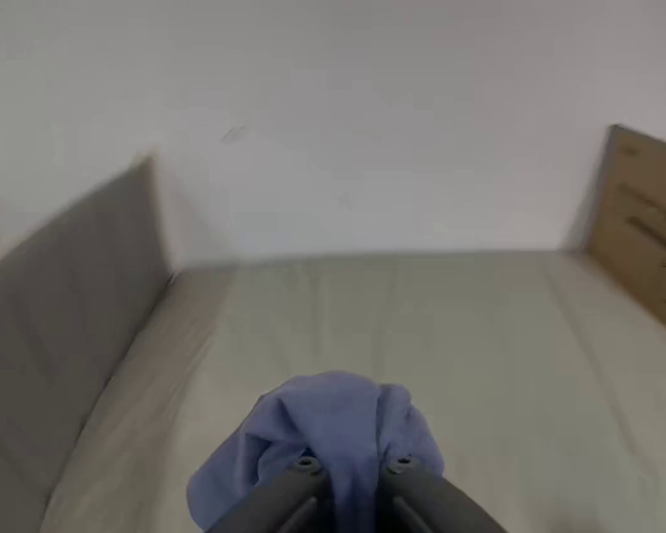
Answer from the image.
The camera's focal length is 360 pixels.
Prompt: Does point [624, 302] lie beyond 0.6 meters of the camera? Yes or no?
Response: yes

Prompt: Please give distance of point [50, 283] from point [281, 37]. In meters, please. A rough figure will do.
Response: Roughly 0.82 meters.

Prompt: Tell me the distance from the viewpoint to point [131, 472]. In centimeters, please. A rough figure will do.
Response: I'd say 49 centimeters.

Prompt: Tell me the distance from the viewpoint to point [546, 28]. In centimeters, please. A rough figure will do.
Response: Depth: 84 centimeters.

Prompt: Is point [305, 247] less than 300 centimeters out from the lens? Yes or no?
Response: yes

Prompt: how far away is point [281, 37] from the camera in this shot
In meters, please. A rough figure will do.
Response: Roughly 0.87 meters.

